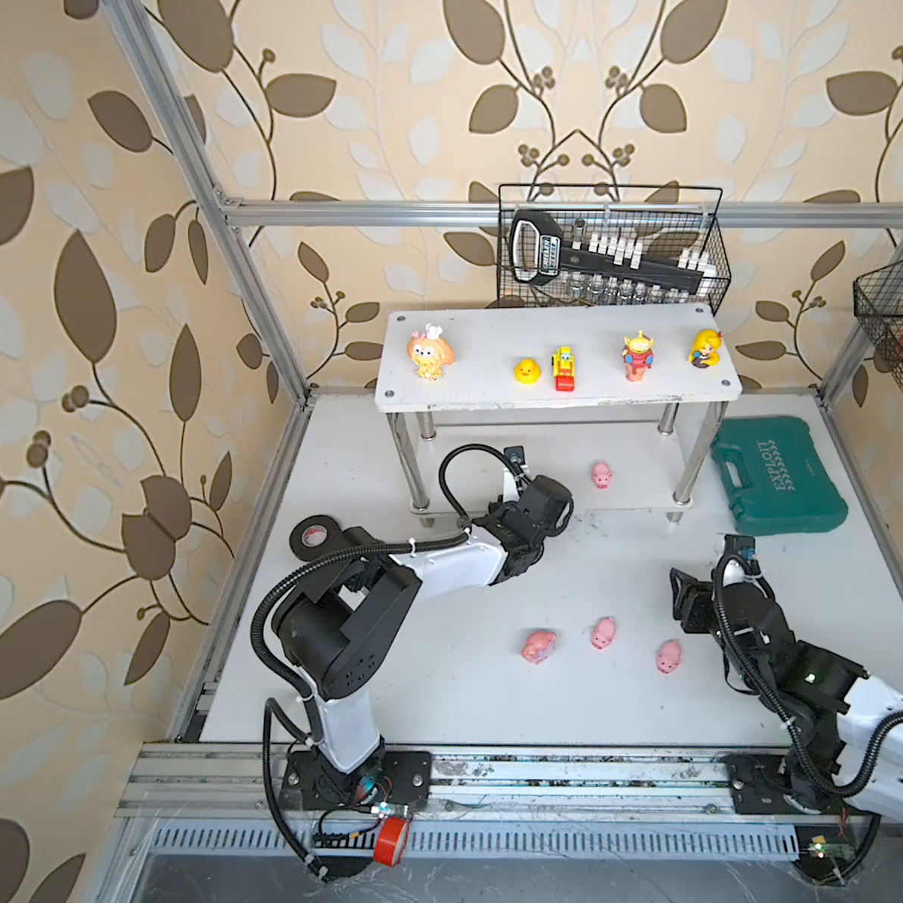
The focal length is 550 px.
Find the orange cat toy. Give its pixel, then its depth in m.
(429, 354), 0.725 m
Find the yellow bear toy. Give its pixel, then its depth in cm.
(705, 352), 76.0 cm
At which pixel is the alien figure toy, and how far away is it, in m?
(638, 354), 0.719 m
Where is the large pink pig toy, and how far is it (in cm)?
(540, 644), 82.8 cm
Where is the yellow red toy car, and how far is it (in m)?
(563, 360), 0.750 m
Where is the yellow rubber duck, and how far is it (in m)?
(527, 370), 0.739 m
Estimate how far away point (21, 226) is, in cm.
59.8
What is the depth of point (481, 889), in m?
0.68
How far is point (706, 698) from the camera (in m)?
0.82
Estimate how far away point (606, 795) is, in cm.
74.2
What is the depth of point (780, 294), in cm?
106.3
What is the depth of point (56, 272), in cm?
63.8
